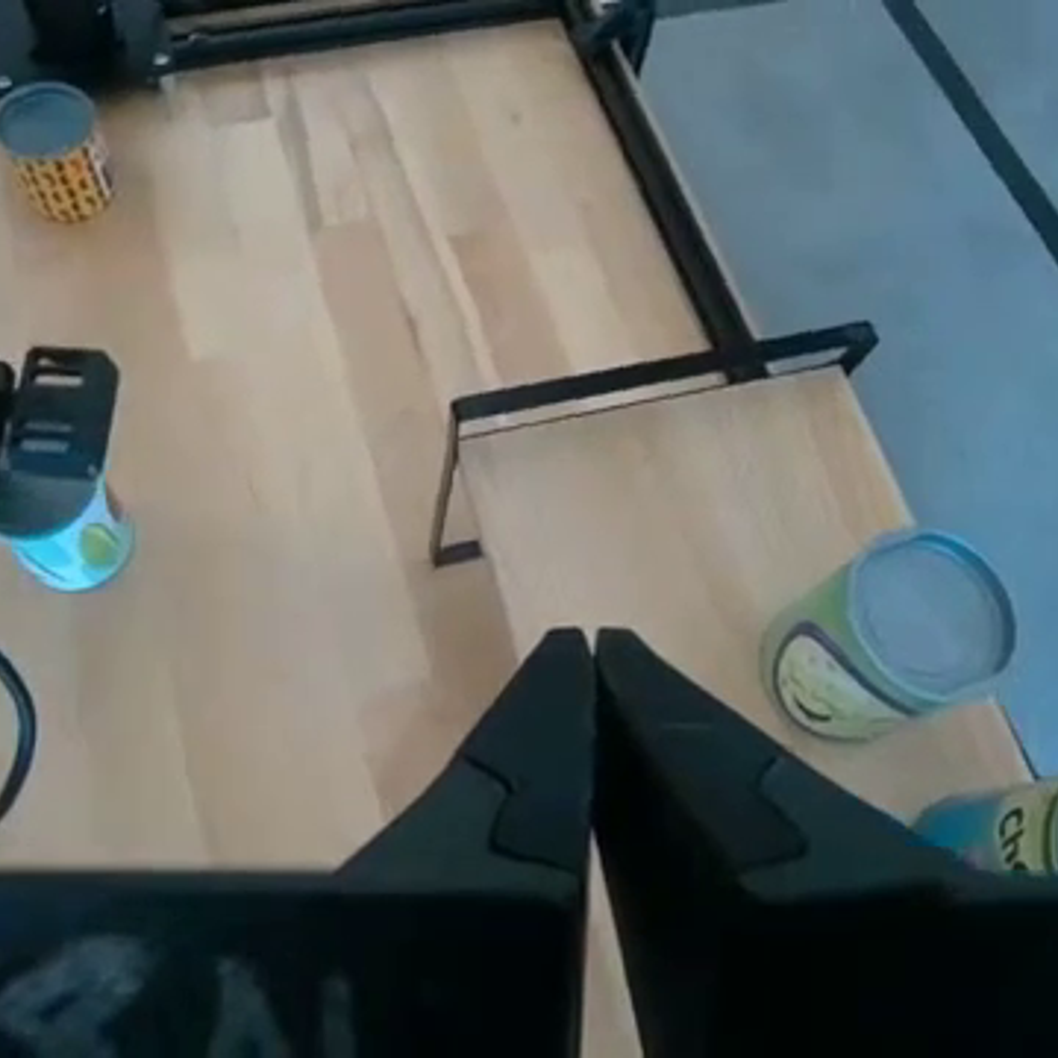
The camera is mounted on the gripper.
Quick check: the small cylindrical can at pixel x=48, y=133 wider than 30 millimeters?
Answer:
Yes.
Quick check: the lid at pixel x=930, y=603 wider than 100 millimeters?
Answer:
No.
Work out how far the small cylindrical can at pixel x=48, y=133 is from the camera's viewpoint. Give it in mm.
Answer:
600 millimeters.
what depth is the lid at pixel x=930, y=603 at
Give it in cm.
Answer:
33.4 centimeters.
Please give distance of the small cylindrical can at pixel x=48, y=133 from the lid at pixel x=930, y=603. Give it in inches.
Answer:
22.7 inches.
